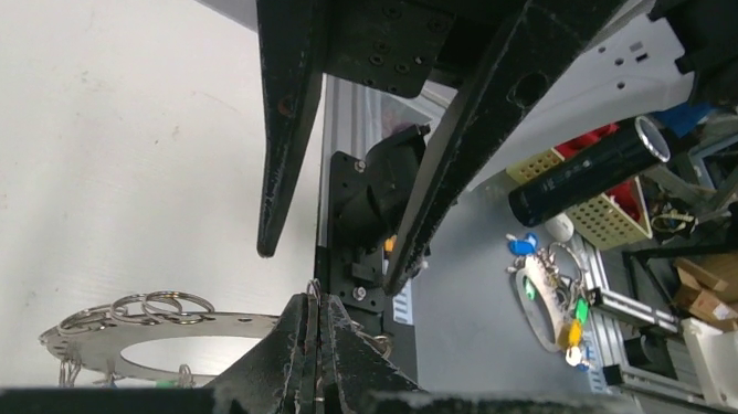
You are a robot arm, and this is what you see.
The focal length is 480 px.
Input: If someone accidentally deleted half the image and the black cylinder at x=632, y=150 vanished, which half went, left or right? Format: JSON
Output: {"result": "right"}
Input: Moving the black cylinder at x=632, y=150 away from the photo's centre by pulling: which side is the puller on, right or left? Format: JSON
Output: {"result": "right"}
